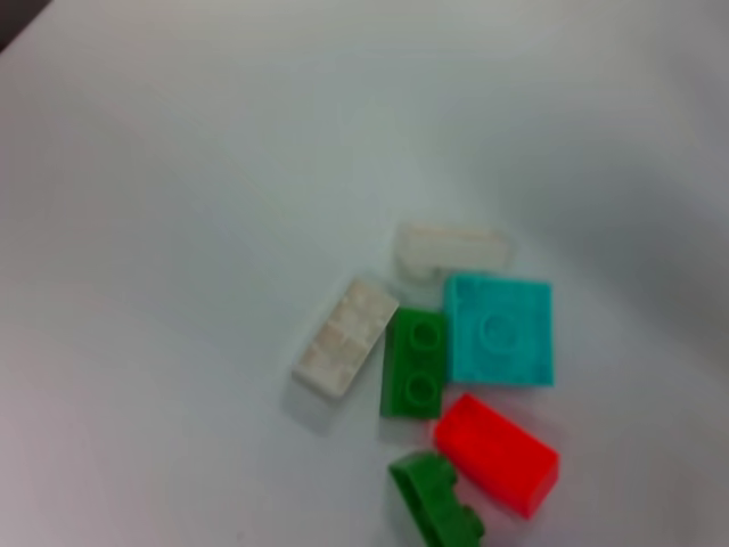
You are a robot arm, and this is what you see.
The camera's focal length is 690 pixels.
Looking at this photo, what's the depth of the point at (554,220)? [centimeters] Tell me briefly. Answer: Maybe 23 cm.
Let me know the depth of the point at (572,385). [centimeters] Answer in a sentence. Answer: The camera is 21 cm from the point at (572,385).
What's the range from the camera to the point at (24,128)? [centimeters] Answer in a sentence. Answer: Its depth is about 19 cm.
Taking depth into account, what's the distance between the point at (694,269) and the point at (554,220)? [centimeters] Answer in a sentence. Answer: I get 5 cm.
Depth reading at the point at (657,376)? [centimeters] Answer in a sentence. Answer: I'd estimate 22 cm.
Give me the depth of the point at (494,521). [centimeters] Tell me briefly. Answer: About 20 cm from the camera.
Compute the depth of the point at (142,76) in camera coordinates. [centimeters] Tell me briefly. Answer: 20 cm.
Find the distance between the point at (694,269) and the camera. [centimeters] Tell me briefly. Answer: Around 23 cm.
